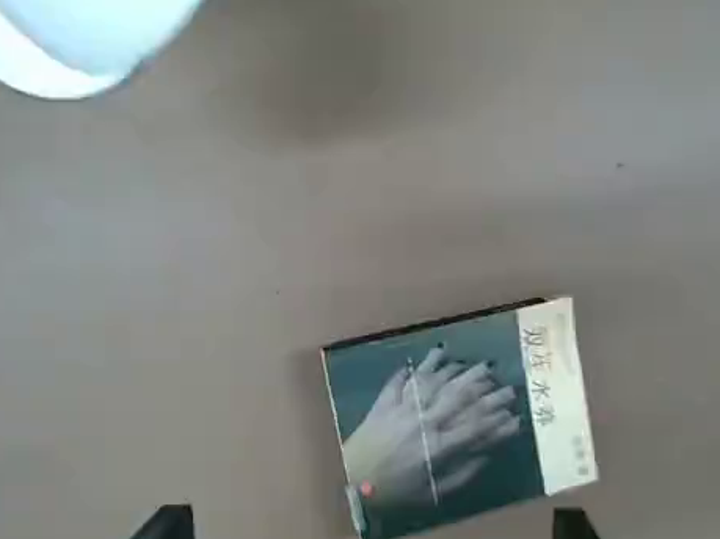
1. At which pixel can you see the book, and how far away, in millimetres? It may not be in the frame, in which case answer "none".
column 458, row 417, 475 mm
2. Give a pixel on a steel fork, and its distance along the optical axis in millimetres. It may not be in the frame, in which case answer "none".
none
